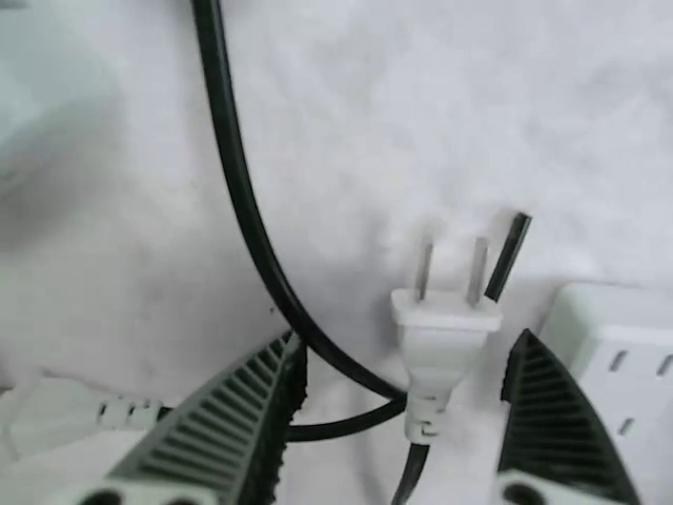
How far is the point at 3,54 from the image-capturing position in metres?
0.074

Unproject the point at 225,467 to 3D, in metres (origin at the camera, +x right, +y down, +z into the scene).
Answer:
(-0.019, 0.037, 0.082)

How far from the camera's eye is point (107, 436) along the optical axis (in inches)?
6.05

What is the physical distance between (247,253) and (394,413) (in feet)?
0.208

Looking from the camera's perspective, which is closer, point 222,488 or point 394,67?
point 222,488

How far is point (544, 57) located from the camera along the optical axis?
0.100 meters

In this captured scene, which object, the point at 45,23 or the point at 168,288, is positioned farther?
the point at 168,288

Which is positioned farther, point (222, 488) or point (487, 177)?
point (487, 177)

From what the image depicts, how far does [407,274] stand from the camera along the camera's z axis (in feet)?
0.408

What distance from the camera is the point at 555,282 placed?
124 millimetres

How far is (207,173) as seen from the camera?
11.3cm

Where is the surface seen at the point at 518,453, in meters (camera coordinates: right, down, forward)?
(0.032, 0.035, 0.083)

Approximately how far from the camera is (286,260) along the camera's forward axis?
4.84 inches

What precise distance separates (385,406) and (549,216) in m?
0.069

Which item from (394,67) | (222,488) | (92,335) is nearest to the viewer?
(222,488)

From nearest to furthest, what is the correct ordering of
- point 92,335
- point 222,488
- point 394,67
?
point 222,488
point 394,67
point 92,335

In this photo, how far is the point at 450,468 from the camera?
0.157 meters

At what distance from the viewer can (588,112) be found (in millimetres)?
105

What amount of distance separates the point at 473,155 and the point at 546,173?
0.059 feet

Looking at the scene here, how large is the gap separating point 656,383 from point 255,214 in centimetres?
10.4

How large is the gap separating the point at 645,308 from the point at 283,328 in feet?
0.298

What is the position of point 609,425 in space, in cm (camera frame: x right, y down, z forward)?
(6.9, 4.4, 12.0)
